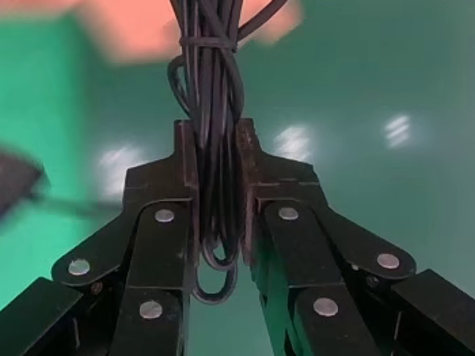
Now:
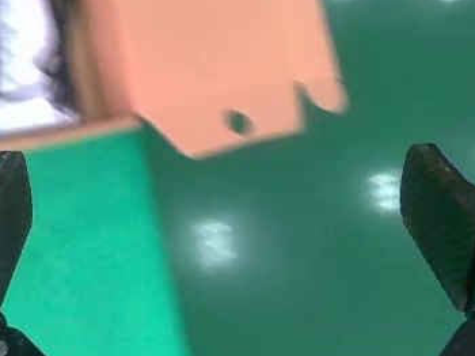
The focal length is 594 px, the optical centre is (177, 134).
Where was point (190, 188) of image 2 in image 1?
[104, 104]
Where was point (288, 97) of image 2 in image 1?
hidden
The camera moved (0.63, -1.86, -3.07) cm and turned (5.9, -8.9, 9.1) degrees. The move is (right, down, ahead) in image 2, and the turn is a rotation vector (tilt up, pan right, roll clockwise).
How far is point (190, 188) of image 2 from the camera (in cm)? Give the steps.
Match in image 1: (104, 104)
Lens distortion: small
Corrected for the turn = (104, 104) rotated by (-5.9, 8.9, -9.1) degrees = (197, 170)
Disparity in y = 170 - 188 = -18 px
Pixels from centre = 170 - 134 = 36 px
Depth = (focal length * move down - pixels from centre * move ahead) / disparity = (594 * (-1.86) - 36 * (-3.07)) / (-18) = (-1104.84 - (-110.52)) / (-18) = -994.32 / (-18) = 55.2 cm
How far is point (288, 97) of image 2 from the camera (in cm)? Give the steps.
Match in image 1: hidden, so can't triangulate
Depth by eye ≈ 54.4 cm
